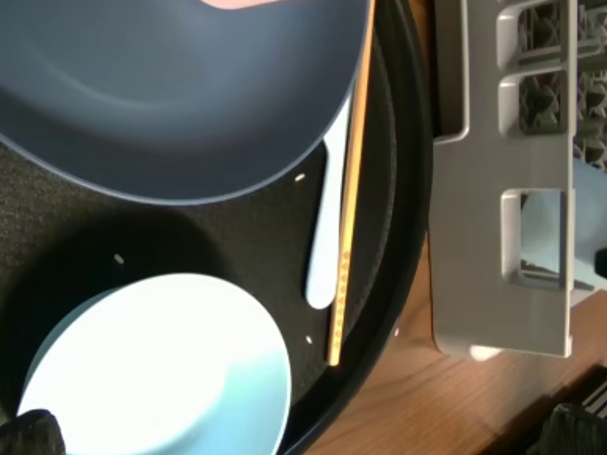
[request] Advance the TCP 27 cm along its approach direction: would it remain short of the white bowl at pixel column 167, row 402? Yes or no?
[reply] no
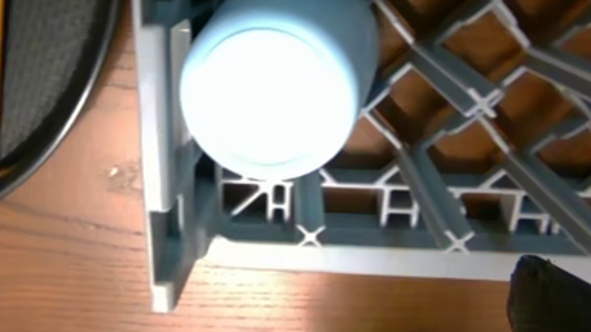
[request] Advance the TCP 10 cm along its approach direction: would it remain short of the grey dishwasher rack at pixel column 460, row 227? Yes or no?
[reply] no
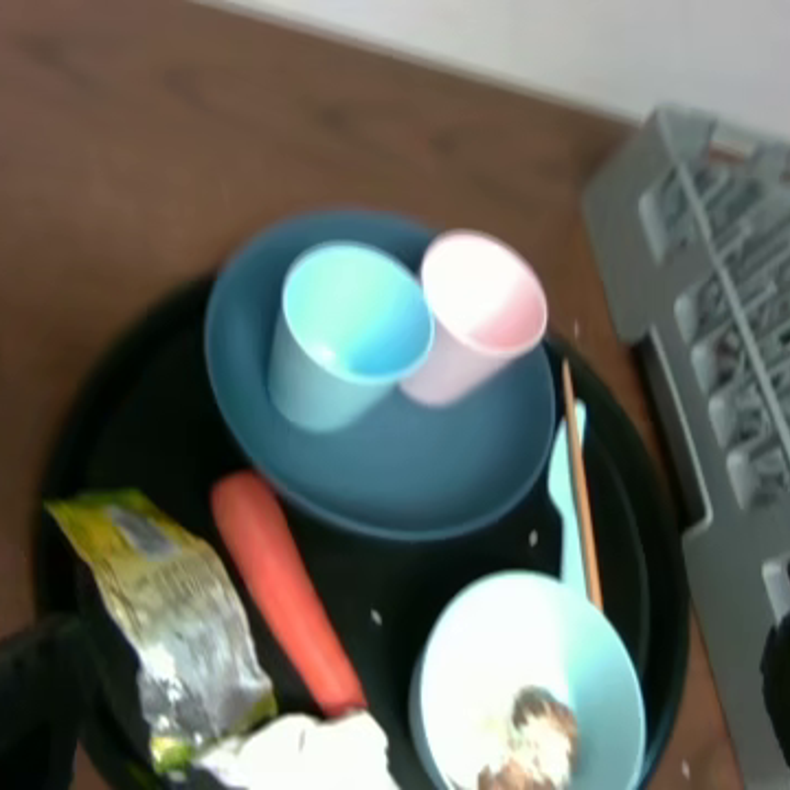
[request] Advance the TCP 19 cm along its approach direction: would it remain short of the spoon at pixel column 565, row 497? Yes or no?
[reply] yes
